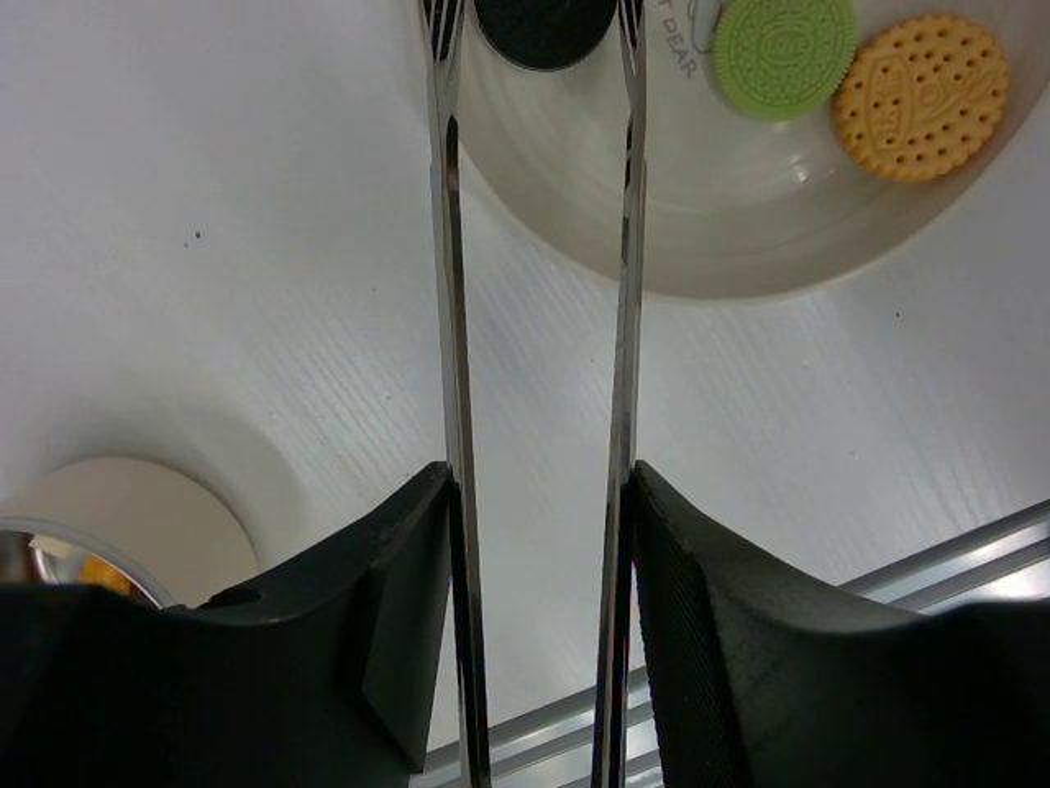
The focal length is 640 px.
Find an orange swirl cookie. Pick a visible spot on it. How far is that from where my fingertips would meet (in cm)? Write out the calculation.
Where the fingertips would meet: pixel (537, 477), depth ≈ 14.9 cm
Orange swirl cookie: pixel (921, 99), depth ≈ 19.6 cm
Ahead = object depth - fingertip depth = 19.6 - 14.9 = 4.7 cm
Right of the fingertips ≈ 11.9 cm
Down from the fingertips ≈ -11.1 cm
Distance = √(ahead² + right² + down²) = √(4.7² + 11.9² + (-11.1)²) = 16.9 cm
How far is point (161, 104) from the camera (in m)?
0.232
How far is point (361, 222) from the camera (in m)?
0.242
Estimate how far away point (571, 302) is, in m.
0.247
